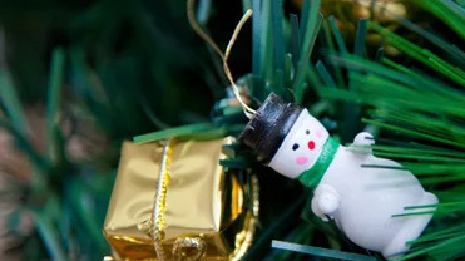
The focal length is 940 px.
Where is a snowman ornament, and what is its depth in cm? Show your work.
Location: (342, 177)
Opposite edges: (255, 114), (420, 232)
Span in pixels = √((420 - 255)² + (232 - 114)²) = 203 px
True span ≈ 4.5 cm
Distance = focal length × true span / span in pixels = 940 × 4.5 / 203 = 20.8 cm
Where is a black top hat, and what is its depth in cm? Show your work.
Location: (270, 127)
Opposite edges: (255, 149), (286, 103)
Span in pixels = √((286 - 255)² + (149 - 103)²) = 55 px
True span ≈ 1.2 cm
Distance = focal length × true span / span in pixels = 940 × 1.2 / 55 = 20.5 cm
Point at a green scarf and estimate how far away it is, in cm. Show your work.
Location: (320, 165)
Opposite edges: (306, 186), (336, 141)
Span in pixels = √((336 - 306)² + (186 - 141)²) = 54 px
True span ≈ 1.2 cm
Distance = focal length × true span / span in pixels = 940 × 1.2 / 54 = 20.9 cm
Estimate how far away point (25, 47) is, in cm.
28.5
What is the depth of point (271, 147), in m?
0.207
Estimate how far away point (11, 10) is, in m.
0.271
